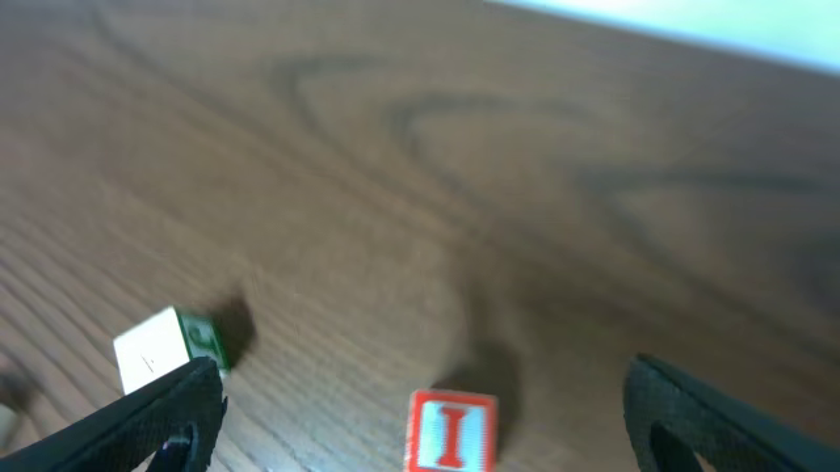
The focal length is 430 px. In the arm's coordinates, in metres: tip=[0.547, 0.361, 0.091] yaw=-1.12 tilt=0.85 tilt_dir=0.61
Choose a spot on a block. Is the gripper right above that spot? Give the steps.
Block: at (173, 338)
Where the gripper would land: (448, 401)
Gap right in the image: about -0.118 m
Gap up in the image: about 0.025 m
Image right, in the arm's axes = (cos(yaw), sin(yaw)) = (cos(-1.12), sin(-1.12)) = (0.436, -0.900)
Image up, in the arm's axes = (-sin(yaw), cos(yaw)) = (0.900, 0.436)
Move = gap right * image right + gap up * image up = -0.118 * (0.436, -0.900) + 0.025 * (0.900, 0.436) = (-0.029, 0.117) m
Target = tip + move = (0.547, 0.361) + (-0.029, 0.117) = (0.518, 0.478) m
Length of the move = sqrt((-0.029)^2 + 0.117^2) = 0.121 m
Lined up (within 0.02 m)? 0.121 >= 0.02, so no
